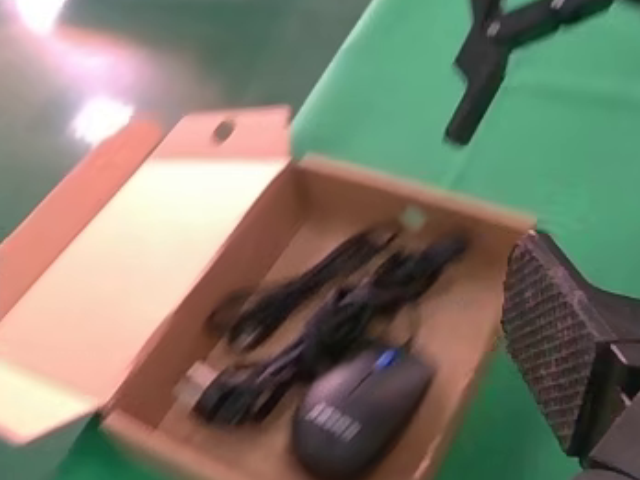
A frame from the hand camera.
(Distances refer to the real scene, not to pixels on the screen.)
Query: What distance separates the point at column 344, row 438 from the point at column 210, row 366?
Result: 0.117 meters.
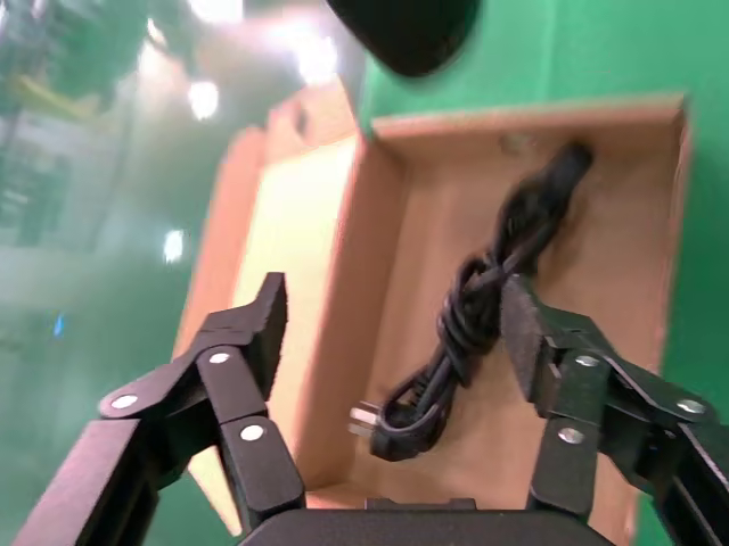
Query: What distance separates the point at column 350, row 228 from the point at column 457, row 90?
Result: 0.149 meters.
